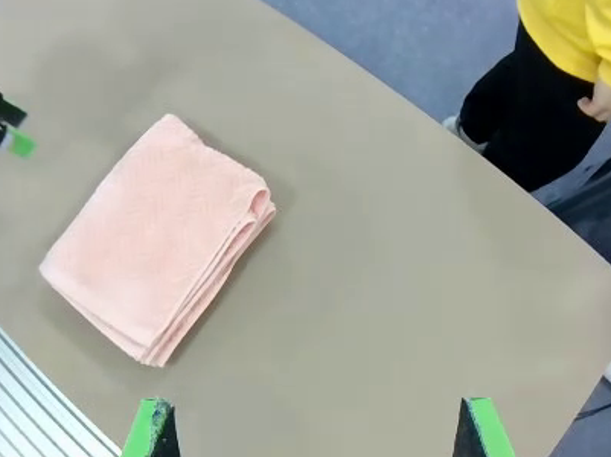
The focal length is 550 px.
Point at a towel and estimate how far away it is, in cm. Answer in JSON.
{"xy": [145, 256], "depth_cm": 63.9}
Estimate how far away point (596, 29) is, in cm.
62.3
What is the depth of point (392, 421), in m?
0.653
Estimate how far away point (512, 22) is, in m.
1.730
